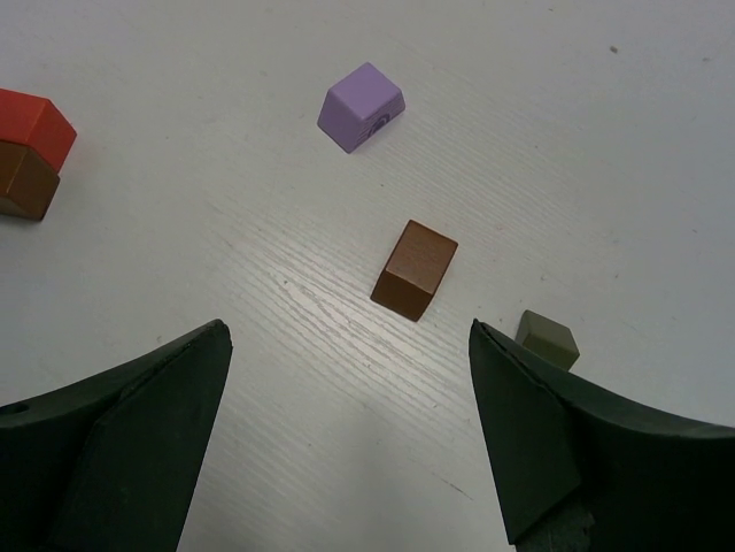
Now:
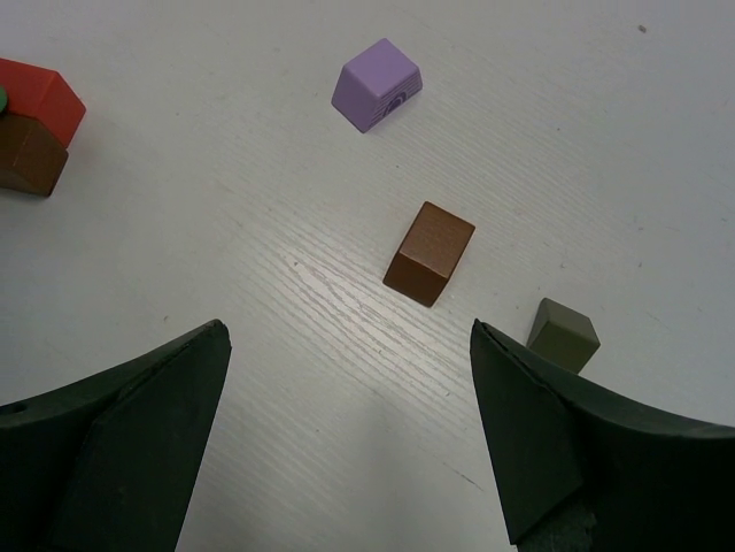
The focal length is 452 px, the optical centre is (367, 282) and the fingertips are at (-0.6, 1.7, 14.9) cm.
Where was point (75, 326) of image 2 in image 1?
[69, 347]
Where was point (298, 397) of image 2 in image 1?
[290, 412]
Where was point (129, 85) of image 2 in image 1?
[119, 110]
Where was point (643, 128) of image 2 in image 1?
[616, 144]
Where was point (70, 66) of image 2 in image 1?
[61, 92]
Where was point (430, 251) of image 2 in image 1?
[416, 267]
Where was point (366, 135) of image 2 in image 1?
[352, 155]
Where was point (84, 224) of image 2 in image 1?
[76, 247]
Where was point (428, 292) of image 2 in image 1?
[415, 307]
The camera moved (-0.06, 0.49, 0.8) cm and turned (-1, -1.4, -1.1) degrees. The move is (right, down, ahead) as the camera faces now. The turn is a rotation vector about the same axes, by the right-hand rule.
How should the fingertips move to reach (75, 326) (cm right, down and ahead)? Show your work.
Match in image 1: (69, 347)
Lens distortion: small
With the camera's turn undone = (69, 347) rotated by (1, 1.4, 1.1) degrees = (84, 332)
Disparity in x = 84 - 75 = 9 px, too small to triangulate
Estimated depth ≈ 22.4 cm
Right of the camera ≈ -14.7 cm
Down from the camera ≈ 2.2 cm
Offset = (right, down, depth) - fingertips = (-14.7, 2.2, 22.4) - (-0.6, 1.7, 14.9) = (-14.1, 0.5, 7.5) cm
Would the fingertips close on that exact spot? no
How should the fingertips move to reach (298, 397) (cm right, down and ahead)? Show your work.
Match in image 1: (290, 412)
Lens distortion: small
With the camera's turn undone = (290, 412) rotated by (1, 1.4, 1.1) degrees = (299, 402)
Disparity in y = 402 - 397 = 5 px, too small to triangulate
Estimated depth ≈ 22.3 cm
Right of the camera = (x - centre x) · depth / focal length = (298 - 367) · 22.3 / 452 = -3.4 cm
Down from the camera = (y - centre y) · depth / focal length = (397 - 282) · 22.3 / 452 = 5.7 cm
Offset = (right, down, depth) - fingertips = (-3.4, 5.7, 22.3) - (-0.6, 1.7, 14.9) = (-2.8, 4.0, 7.4) cm
Would the fingertips close on that exact spot? no
